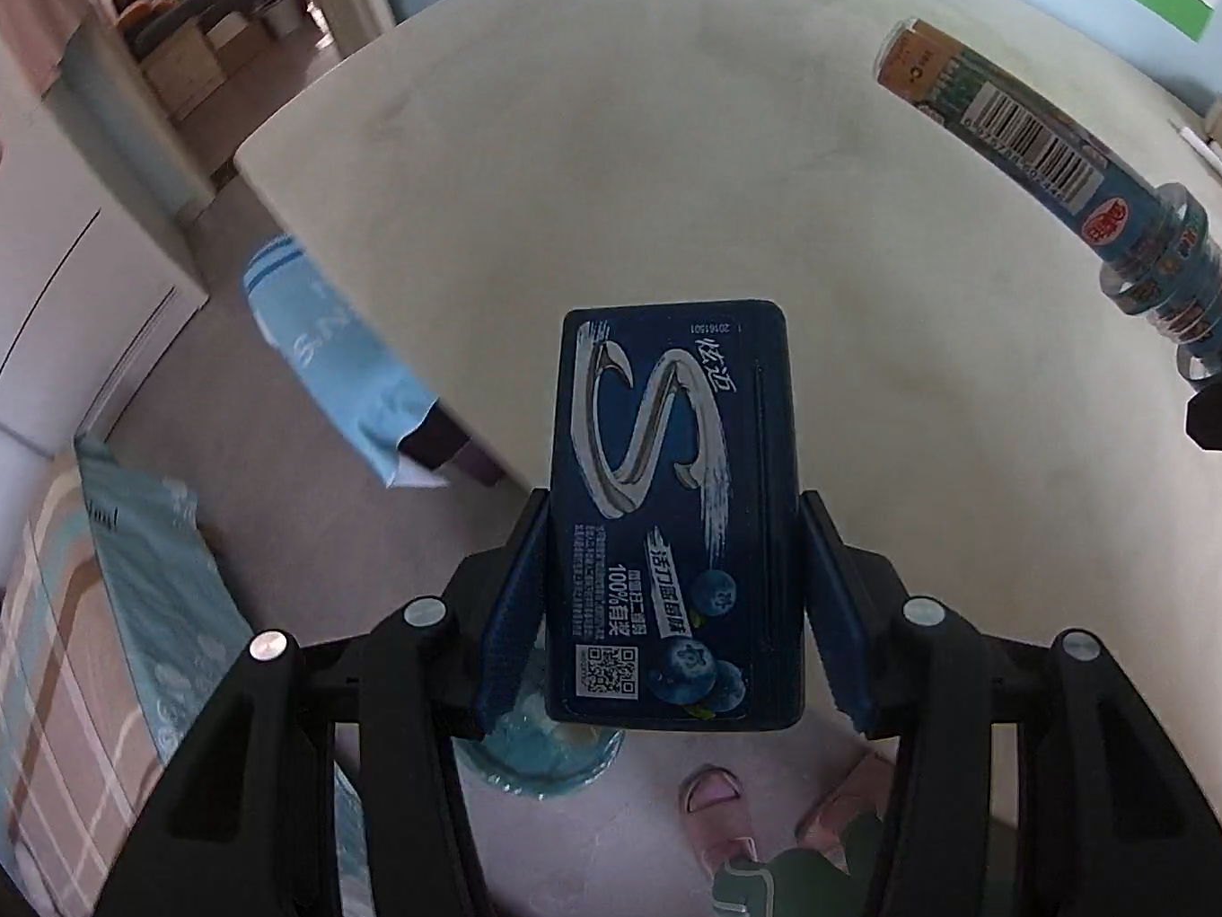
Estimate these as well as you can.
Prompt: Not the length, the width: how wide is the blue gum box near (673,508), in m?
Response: About 0.047 m.

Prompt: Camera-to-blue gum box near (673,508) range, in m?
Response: Roughly 0.100 m from the viewpoint.

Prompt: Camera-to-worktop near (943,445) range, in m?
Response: 0.210 m, roughly.

